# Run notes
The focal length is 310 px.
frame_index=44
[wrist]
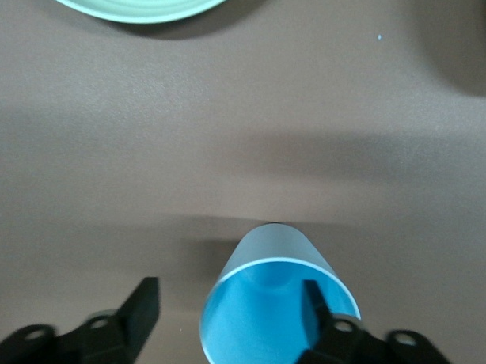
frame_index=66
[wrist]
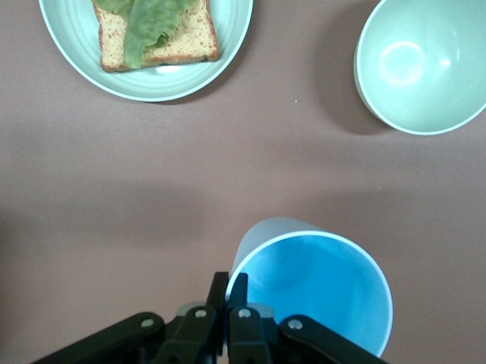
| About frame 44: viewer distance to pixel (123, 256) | 22.9 cm |
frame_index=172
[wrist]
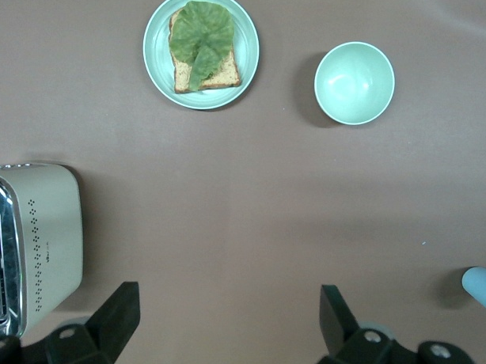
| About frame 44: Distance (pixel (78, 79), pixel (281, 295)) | 20.6 cm |
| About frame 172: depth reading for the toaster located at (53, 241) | 48.2 cm |
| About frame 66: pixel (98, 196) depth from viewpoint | 34.7 cm |
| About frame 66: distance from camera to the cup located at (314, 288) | 20.2 cm |
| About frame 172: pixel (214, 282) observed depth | 60.1 cm |
